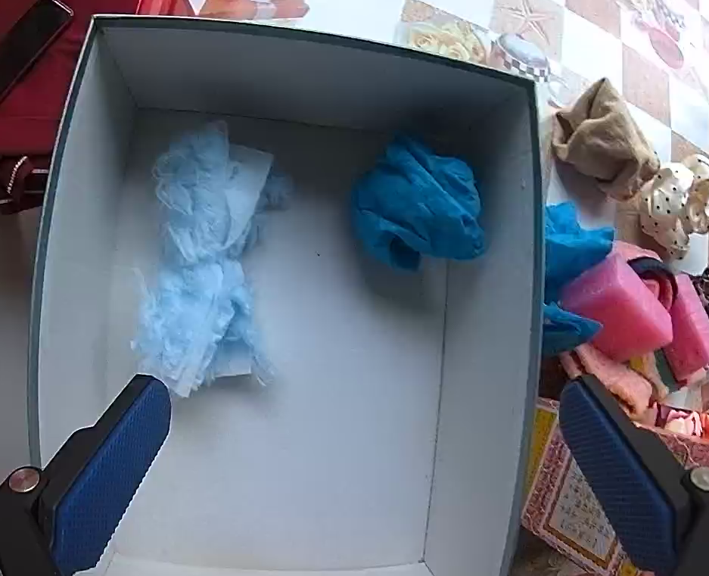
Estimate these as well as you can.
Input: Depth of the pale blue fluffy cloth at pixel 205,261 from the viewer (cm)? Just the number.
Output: 21.6
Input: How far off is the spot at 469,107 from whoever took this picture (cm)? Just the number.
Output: 22.3
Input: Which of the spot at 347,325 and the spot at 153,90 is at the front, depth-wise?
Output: spot at 153,90
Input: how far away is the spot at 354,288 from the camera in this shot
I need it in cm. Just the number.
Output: 26.7
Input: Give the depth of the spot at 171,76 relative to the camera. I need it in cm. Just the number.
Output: 20.3
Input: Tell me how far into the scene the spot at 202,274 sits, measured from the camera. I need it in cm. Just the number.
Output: 21.5
